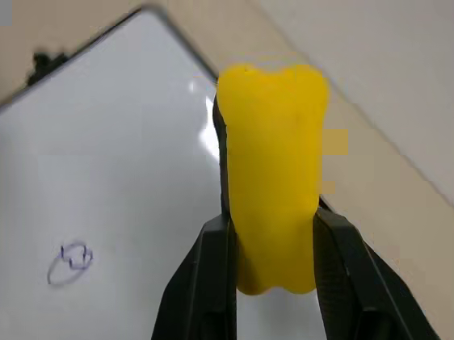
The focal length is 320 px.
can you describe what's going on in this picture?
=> a black gripper is holding a yellow, sponge-like object up close to the camera. behind it is a white board with a dark edge and a small blue-purple scribble on it. the board is against a beige surface, with a paler area in the top right.
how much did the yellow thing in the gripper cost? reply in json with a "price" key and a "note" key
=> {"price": null, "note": "can't tell the price from the photo"}
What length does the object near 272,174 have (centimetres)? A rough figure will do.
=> 6 centimetres
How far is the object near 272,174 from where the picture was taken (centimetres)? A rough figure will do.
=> 9 centimetres
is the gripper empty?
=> no, it's holding something yellow
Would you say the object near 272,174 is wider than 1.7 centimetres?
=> Yes
